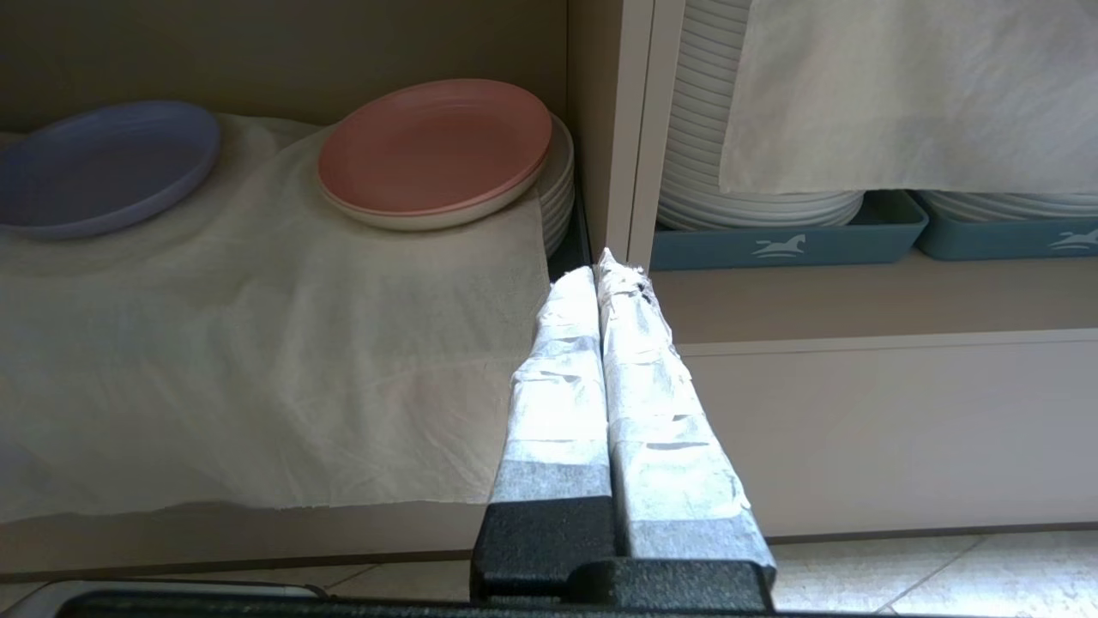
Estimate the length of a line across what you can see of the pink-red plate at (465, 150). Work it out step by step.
Physical size ≈ 17.9 cm
Edges: (318, 173), (550, 137)
Size in the image = √((550 − 318)² + (173 − 137)²) = 235 px
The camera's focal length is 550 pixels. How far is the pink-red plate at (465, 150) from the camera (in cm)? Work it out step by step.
Distance = focal length × physical size ÷ size in the image = 550 × 17.9 ÷ 235 = 41.9 cm
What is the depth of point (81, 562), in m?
0.649
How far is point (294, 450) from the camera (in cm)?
43.6
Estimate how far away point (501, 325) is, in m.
0.398
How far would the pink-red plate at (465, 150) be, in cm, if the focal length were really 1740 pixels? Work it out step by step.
Distance = focal length × physical size ÷ size in the image = 1740 × 17.9 ÷ 235 = 132.5 cm
